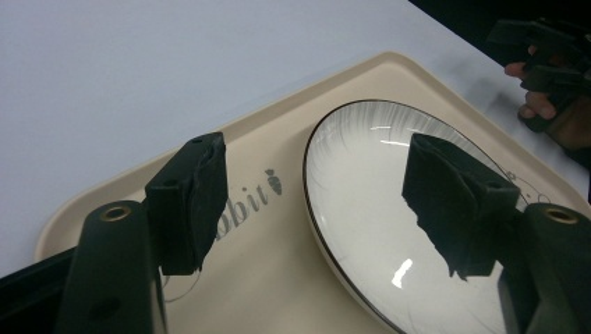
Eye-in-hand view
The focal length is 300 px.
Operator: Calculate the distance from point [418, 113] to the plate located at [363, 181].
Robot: 77mm
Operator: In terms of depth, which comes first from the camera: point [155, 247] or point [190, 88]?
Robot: point [155, 247]
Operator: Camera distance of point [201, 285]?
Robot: 152mm
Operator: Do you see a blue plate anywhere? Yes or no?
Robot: no
